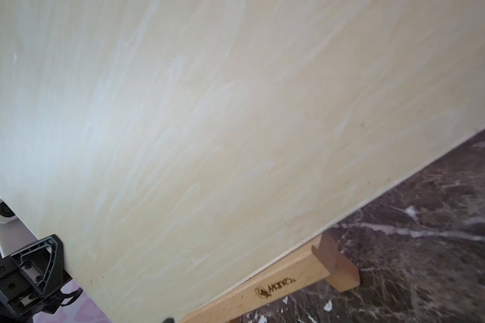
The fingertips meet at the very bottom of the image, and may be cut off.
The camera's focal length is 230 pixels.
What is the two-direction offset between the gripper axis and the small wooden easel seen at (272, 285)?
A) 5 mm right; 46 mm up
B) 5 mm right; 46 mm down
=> B
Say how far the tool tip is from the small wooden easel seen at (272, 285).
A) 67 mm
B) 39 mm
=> A
